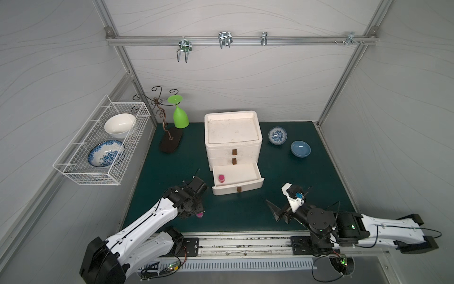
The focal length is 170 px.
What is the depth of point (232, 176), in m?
0.963
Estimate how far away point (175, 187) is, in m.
0.582
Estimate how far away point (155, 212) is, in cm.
49.3
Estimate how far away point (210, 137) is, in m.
0.843
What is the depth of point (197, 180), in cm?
65.0
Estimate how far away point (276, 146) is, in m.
1.117
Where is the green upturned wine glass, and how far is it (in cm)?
(180, 120), 94.5 cm
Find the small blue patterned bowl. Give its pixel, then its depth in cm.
(277, 135), 114.3 cm
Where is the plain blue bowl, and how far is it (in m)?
(301, 149), 1.076 m
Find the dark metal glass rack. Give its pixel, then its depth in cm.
(168, 144), 110.1 cm
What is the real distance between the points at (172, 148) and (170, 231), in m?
0.525
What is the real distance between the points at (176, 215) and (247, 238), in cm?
39.7
